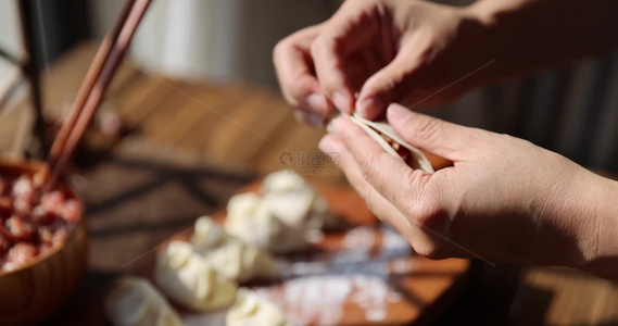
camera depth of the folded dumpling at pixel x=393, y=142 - 24.8 in
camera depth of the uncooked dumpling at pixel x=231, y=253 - 32.6 in
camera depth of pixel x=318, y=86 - 27.1 in
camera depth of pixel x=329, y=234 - 35.1 in
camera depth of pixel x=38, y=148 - 36.5 in
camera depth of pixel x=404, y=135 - 24.3 in
